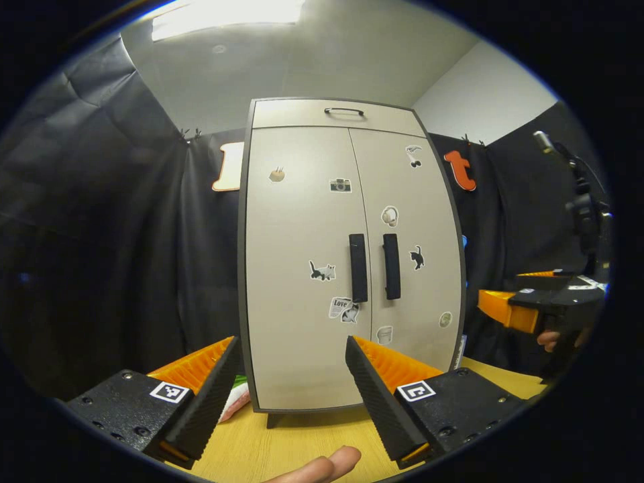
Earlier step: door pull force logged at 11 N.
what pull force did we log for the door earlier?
The logged door pull force was 11 N.

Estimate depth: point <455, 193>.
86.7 centimeters.

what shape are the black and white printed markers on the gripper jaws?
Roughly square

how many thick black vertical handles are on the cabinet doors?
There are two thick black vertical handles.

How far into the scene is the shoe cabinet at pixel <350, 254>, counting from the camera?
38.7 centimeters.

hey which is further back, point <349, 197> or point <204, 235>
Point <204, 235>.

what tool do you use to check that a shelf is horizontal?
A spirit level

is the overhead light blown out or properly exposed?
The ceiling light at the top is blown out to white.

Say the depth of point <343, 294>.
40.0 centimeters.

